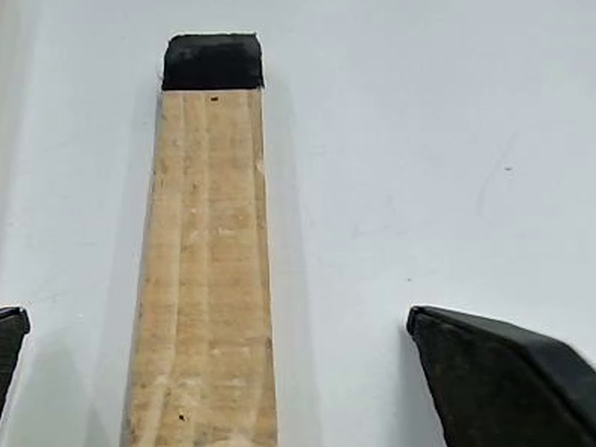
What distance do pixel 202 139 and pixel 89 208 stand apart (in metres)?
0.036

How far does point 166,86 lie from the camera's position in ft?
0.419

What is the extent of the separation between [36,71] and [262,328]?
12.0cm

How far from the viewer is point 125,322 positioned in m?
0.101

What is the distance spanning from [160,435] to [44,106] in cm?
11.2

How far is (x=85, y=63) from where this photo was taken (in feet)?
0.488

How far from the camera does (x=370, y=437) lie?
9.1 centimetres

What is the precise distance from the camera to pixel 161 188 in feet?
0.351

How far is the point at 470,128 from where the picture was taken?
142mm

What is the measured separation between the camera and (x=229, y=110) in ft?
0.404

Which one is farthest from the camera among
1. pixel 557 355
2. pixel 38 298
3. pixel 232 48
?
pixel 232 48

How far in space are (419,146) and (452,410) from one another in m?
0.076

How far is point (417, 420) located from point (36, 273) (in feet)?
0.311

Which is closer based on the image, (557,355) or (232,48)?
(557,355)

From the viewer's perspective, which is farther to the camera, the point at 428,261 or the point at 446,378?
the point at 428,261

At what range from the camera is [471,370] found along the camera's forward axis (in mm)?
79

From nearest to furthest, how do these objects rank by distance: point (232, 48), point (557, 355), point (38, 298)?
point (557, 355)
point (38, 298)
point (232, 48)

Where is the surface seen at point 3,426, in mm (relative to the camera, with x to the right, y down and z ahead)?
(-62, 43, 85)

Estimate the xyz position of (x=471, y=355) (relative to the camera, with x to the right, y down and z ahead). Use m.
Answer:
(0.029, 0.022, 0.079)

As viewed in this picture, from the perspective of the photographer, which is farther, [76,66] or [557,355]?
[76,66]

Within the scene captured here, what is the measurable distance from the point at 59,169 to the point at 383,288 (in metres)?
0.093

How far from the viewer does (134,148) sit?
0.428 feet

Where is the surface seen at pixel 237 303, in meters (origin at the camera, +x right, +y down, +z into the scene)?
(-0.012, 0.016, 0.091)
